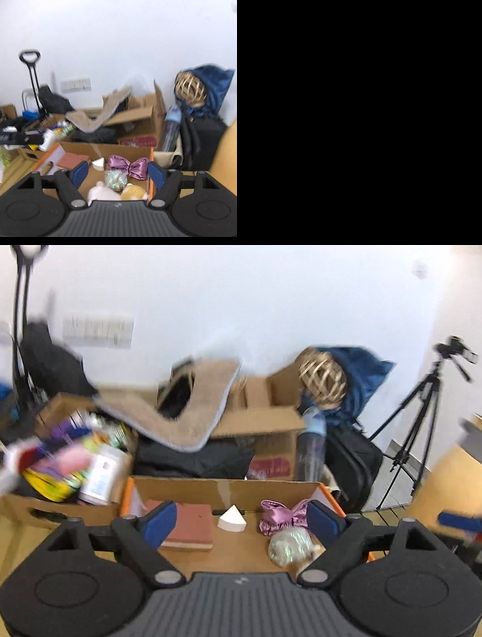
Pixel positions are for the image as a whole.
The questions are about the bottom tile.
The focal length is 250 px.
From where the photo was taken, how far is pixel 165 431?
452 millimetres

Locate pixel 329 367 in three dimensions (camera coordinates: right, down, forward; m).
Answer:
(0.296, -0.243, 0.771)

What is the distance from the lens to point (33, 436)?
336 mm

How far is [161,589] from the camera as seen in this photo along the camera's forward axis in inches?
2.09

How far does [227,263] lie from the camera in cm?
65.9

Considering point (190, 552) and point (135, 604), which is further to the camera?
point (190, 552)

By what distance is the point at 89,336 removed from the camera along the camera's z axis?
26.17 inches

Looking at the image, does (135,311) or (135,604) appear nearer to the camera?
(135,604)

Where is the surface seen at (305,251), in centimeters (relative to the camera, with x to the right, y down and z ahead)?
(22.9, -67.4, 68.1)

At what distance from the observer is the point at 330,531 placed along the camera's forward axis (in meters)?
0.105

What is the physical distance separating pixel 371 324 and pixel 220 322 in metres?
0.638

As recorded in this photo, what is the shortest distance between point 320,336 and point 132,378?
0.703 metres

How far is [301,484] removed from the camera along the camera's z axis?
0.426 m

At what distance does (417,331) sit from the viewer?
0.942m

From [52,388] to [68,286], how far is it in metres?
0.382

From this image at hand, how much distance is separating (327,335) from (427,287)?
28.52 inches

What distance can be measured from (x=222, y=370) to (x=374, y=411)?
0.865m

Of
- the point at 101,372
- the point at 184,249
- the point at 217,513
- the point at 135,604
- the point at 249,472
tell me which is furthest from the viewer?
the point at 101,372

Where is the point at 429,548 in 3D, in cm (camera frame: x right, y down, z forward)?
(6.7, 3.8, 6.3)

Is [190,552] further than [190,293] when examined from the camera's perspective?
No

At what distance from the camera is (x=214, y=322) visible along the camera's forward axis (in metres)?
0.755

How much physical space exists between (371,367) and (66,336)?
1059mm

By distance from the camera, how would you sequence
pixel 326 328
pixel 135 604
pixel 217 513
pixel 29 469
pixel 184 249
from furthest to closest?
pixel 326 328 > pixel 184 249 > pixel 217 513 > pixel 29 469 > pixel 135 604
